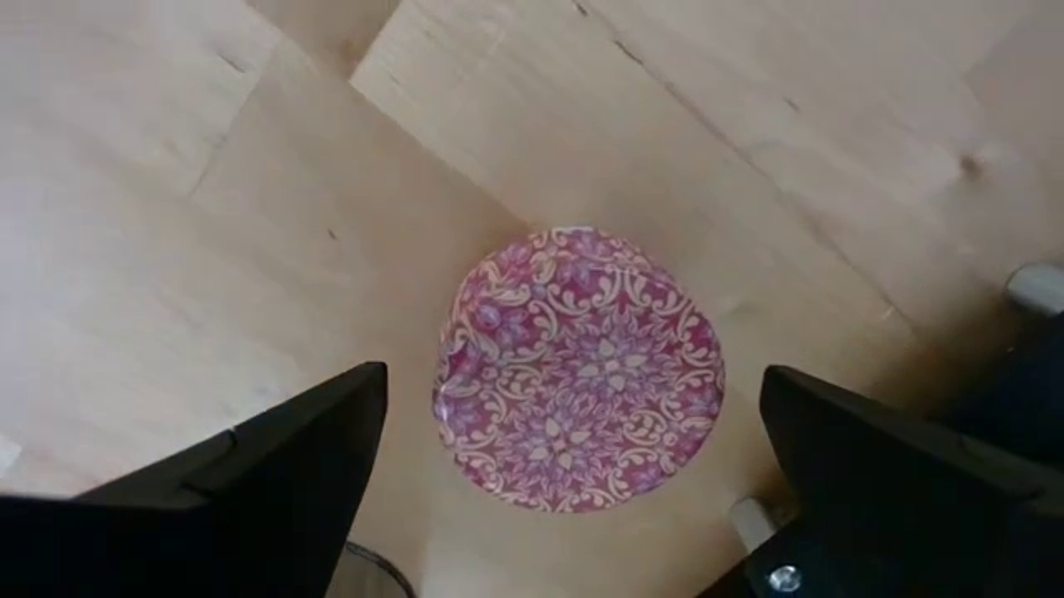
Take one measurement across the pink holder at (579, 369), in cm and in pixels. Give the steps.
Actual size ≈ 5.4 cm
Opposite edges: (442, 348), (722, 395)
Size in the image = √((722 - 442)² + (395 - 348)²) = 284 px
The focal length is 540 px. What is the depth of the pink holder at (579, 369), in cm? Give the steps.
Depth = focal length · actual size / size in the image = 540 · 5.4 / 284 = 10.3 cm
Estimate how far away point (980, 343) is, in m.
0.157
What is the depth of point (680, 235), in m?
0.139
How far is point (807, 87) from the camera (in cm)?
12.6
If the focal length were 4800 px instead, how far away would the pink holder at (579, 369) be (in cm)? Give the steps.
Depth = focal length · actual size / size in the image = 4800 · 5.4 / 284 = 91.3 cm
